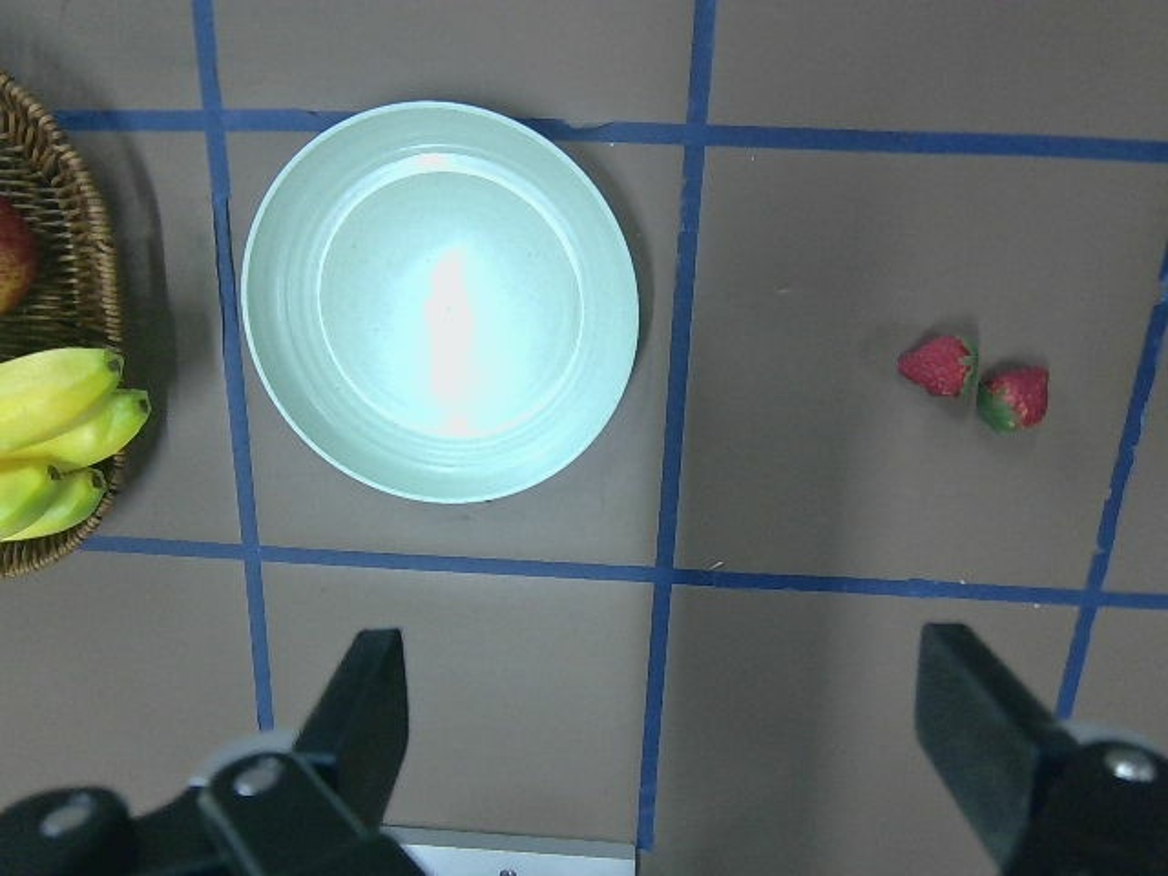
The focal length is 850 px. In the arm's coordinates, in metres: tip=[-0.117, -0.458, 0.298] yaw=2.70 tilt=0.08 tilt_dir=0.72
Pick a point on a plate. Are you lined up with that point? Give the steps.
Plate: at (440, 281)
Spot straight below the gripper: (652, 348)
Error right in the image ≈ -0.107 m
Error up in the image ≈ 0.037 m
Image right, in the arm's axes = (cos(yaw), sin(yaw)) = (cos(2.70), sin(2.70)) = (-0.904, 0.427)
Image up, in the arm's axes = (-sin(yaw), cos(yaw)) = (-0.427, -0.904)
Move = error right * image right + error up * image up = -0.107 * (-0.904, 0.427) + 0.037 * (-0.427, -0.904) = (0.081, -0.079) m
Target = tip + move = (-0.117, -0.458) + (0.081, -0.079) = (-0.036, -0.537) m
Distance to move = sqrt(0.081^2 + (-0.079)^2) = 0.113 m
Lined up (within 0.02 m)? 0.113 >= 0.02, so no
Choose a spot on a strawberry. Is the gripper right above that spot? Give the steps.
Strawberry: at (942, 365)
Spot straight below the gripper: (652, 348)
Error right in the image ≈ 0.140 m
Error up in the image ≈ -0.004 m
Image right, in the arm's axes = (cos(yaw), sin(yaw)) = (cos(2.70), sin(2.70)) = (-0.904, 0.427)
Image up, in the arm's axes = (-sin(yaw), cos(yaw)) = (-0.427, -0.904)
Move = error right * image right + error up * image up = 0.140 * (-0.904, 0.427) + (-0.004) * (-0.427, -0.904) = (-0.125, 0.063) m
Target = tip + move = (-0.117, -0.458) + (-0.125, 0.063) = (-0.242, -0.395) m
Distance to move = sqrt((-0.125)^2 + 0.063^2) = 0.140 m
Lined up (within 0.02 m)? 0.140 >= 0.02, so no
